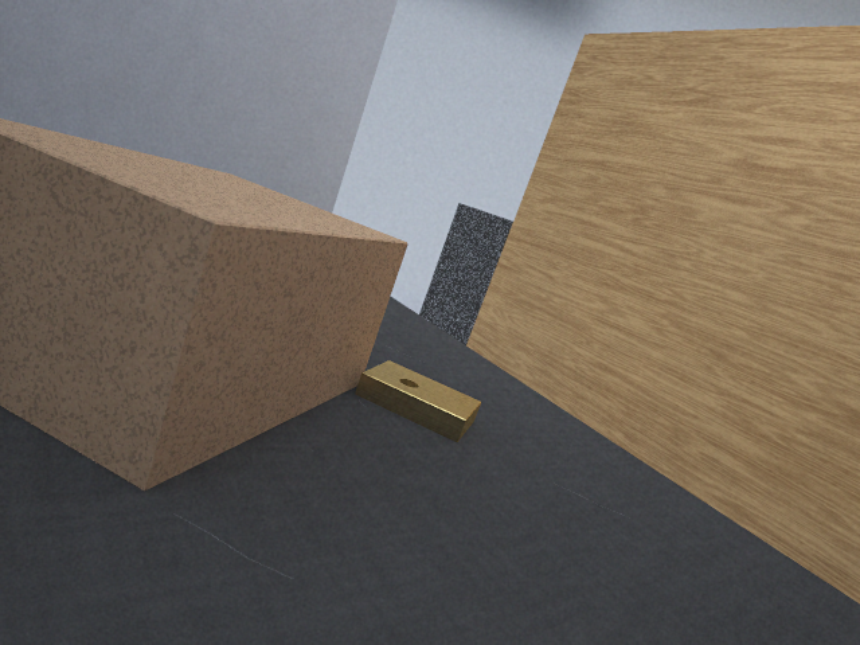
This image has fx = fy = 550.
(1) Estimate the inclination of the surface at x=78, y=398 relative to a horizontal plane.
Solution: 90 deg
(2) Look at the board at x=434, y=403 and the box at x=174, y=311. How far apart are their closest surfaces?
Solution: 4 mm
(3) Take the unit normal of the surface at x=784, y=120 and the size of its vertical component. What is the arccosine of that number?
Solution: 90 deg
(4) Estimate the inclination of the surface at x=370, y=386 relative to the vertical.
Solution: 1 deg
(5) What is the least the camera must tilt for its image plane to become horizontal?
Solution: 78 deg
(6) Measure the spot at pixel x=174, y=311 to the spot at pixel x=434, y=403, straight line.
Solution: 171 mm
